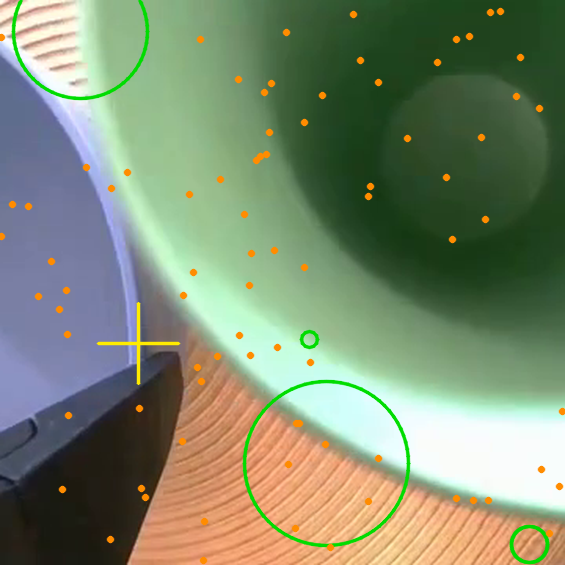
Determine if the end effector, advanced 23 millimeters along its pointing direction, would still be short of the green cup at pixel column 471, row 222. Yep.
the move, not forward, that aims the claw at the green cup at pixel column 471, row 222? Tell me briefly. Move the gripper 34 millimeters right and 19 millimeters up.
